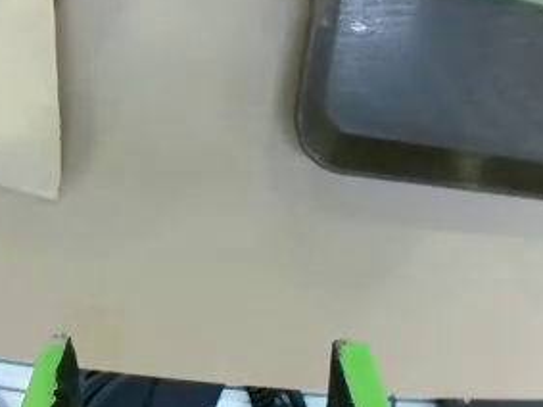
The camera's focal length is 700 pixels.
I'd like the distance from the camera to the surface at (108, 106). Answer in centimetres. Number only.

38.4

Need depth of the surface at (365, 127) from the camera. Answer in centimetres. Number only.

39.9

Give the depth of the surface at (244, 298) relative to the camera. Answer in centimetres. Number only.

42.9

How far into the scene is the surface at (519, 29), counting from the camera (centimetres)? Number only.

38.7

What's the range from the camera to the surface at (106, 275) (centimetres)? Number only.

41.9

